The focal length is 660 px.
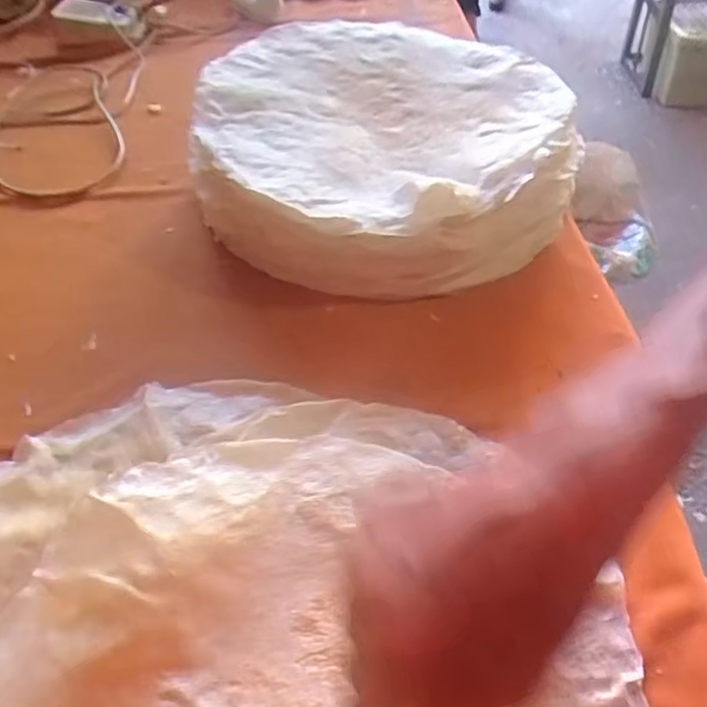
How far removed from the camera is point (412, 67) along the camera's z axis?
750 mm

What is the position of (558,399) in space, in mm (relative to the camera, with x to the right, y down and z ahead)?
(83, 19, 266)

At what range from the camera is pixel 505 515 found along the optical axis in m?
0.232

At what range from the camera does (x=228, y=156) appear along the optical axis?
1.976 feet

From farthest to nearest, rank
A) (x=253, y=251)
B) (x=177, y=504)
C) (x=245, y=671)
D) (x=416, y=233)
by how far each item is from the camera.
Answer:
(x=253, y=251), (x=416, y=233), (x=177, y=504), (x=245, y=671)

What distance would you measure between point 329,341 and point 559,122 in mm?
310

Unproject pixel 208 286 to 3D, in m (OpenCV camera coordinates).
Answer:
(-0.139, -0.064, 0.628)

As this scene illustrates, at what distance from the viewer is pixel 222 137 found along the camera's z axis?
2.058 feet

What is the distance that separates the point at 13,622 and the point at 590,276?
1.739 feet

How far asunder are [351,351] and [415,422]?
9.3cm

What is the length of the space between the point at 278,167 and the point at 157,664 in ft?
1.381

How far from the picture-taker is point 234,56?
2.402ft

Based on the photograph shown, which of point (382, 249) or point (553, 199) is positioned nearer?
point (382, 249)

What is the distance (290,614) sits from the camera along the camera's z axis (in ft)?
1.312

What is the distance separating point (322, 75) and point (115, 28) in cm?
53.4

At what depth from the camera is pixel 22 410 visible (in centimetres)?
53.1

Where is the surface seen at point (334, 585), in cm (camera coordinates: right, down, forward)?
(-1.2, 14.6, 41.1)

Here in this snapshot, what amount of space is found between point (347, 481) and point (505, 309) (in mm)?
221

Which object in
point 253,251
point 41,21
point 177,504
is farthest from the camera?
point 41,21

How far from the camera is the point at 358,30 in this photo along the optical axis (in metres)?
0.792

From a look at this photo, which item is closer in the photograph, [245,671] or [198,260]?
[245,671]

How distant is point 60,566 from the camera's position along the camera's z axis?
39.3cm

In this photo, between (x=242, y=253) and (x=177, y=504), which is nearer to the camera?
(x=177, y=504)
